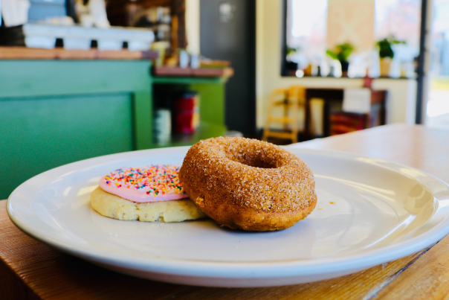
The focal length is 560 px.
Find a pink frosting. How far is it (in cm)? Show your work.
Pixel: (145, 184)
Edge pixels: (99, 182), (181, 185)
Size in the image = √((181 - 99)² + (185 - 182)²) = 82 px
Real size ≈ 5.7 cm
Depth = focal length × real size / size in the image = 560 × 5.7 / 82 = 38.9 cm
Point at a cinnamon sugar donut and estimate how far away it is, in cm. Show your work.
Pixel: (247, 184)
Edge pixels: (181, 167), (316, 200)
Size in the image = √((316 - 181)² + (200 - 167)²) = 139 px
Real size ≈ 9.2 cm
Depth = focal length × real size / size in the image = 560 × 9.2 / 139 = 37.1 cm
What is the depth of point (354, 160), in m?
0.432
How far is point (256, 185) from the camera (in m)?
0.365
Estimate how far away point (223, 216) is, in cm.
36.5
